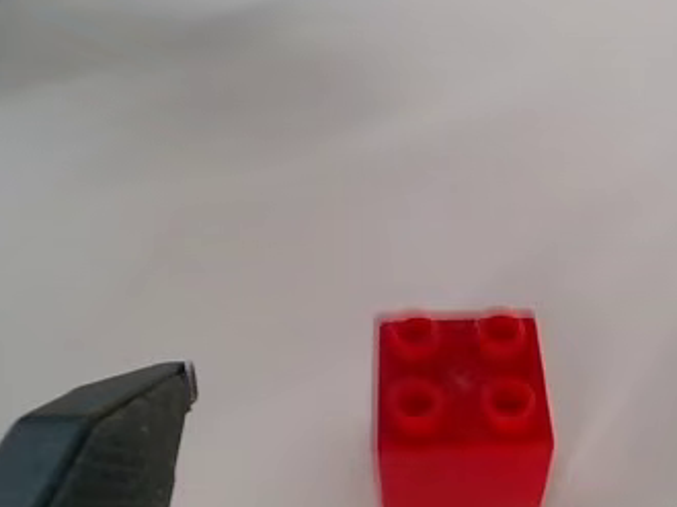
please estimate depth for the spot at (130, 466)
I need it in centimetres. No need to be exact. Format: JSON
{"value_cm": 8}

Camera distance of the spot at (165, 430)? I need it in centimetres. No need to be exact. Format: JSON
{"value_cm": 10}

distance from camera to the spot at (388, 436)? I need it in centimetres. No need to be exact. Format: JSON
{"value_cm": 14}

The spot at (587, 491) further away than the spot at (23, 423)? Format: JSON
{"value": true}

